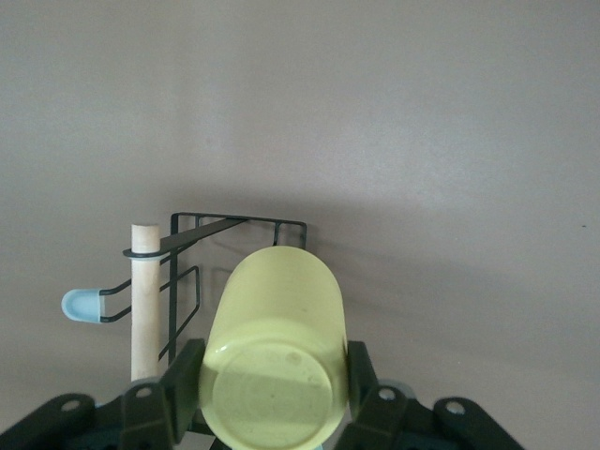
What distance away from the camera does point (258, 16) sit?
32.8 centimetres

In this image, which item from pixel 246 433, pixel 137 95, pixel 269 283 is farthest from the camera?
pixel 137 95

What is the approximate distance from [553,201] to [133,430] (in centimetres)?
35.4

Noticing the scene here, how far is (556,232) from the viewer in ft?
1.047

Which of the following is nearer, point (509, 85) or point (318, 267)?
point (318, 267)

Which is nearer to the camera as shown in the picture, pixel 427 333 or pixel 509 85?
pixel 509 85

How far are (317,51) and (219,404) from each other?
29.8 cm

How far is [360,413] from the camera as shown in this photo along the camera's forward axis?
104mm

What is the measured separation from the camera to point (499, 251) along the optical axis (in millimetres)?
327

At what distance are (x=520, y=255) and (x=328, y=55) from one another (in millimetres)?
250

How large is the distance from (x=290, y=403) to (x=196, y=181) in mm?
266

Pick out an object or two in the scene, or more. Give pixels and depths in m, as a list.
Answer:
- yellow cup [274, 353]: 0.129 m

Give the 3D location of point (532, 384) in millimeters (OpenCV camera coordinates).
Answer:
(216, 149, 337)

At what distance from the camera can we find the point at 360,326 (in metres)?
0.352

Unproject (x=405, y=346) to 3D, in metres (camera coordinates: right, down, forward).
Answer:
(0.099, 0.116, 0.348)

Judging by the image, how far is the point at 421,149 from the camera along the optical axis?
0.325 meters

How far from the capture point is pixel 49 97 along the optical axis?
0.362m

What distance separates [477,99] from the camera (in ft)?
1.030
